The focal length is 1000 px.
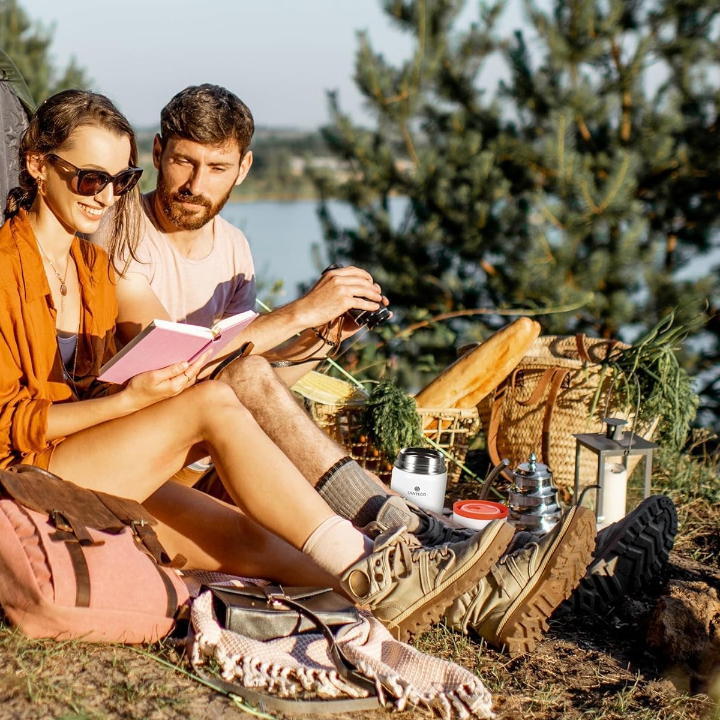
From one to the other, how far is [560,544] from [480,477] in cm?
187

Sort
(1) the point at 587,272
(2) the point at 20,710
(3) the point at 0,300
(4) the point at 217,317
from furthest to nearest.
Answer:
(1) the point at 587,272 > (4) the point at 217,317 > (3) the point at 0,300 > (2) the point at 20,710

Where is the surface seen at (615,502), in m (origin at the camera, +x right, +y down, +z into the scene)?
(0.90, 0.50, 3.57)

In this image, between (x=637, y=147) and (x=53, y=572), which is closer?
(x=53, y=572)

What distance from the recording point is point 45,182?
112 inches

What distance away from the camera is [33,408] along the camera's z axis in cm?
260

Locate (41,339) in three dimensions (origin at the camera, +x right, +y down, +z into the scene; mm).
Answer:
(-858, -56, 2684)

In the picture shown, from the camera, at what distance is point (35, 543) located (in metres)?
2.39

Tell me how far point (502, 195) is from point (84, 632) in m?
3.84

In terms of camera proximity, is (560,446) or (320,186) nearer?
(560,446)

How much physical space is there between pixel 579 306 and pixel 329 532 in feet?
9.31

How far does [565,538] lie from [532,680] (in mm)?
371

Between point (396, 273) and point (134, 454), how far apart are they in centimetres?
351

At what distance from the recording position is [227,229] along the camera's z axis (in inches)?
149

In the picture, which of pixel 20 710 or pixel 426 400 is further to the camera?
pixel 426 400

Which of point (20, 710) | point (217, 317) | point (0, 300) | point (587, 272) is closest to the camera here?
point (20, 710)

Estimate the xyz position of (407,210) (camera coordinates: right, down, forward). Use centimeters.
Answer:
(29, -90, 600)

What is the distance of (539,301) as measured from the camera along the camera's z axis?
5.50m

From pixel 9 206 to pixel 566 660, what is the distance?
6.58ft

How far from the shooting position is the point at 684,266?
18.5 feet

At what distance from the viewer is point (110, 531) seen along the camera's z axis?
99.1 inches

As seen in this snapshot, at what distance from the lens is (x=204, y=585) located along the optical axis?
2.68m

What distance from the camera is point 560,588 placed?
8.75 ft
